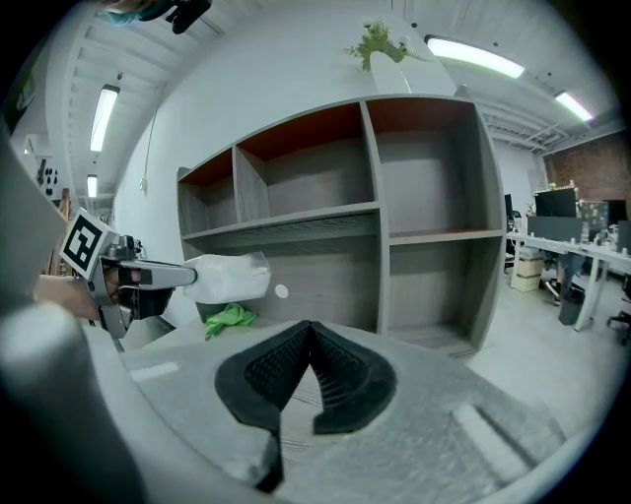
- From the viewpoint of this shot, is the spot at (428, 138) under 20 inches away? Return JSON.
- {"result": true}
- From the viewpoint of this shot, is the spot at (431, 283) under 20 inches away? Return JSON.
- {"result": true}
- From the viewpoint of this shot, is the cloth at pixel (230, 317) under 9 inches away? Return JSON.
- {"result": false}
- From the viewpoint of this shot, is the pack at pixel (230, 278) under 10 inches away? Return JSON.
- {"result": true}
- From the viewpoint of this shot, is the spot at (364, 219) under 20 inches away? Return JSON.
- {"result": true}
